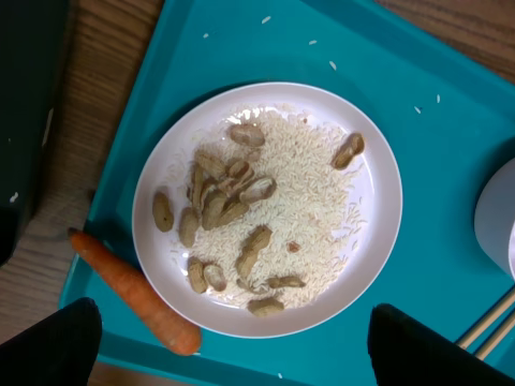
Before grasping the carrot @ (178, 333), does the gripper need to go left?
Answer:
yes
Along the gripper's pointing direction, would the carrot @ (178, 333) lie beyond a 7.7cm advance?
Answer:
yes
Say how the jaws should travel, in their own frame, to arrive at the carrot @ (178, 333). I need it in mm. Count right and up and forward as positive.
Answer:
(-40, -125, 106)
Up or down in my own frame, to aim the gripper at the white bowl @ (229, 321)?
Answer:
down
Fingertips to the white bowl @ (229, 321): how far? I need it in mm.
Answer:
179
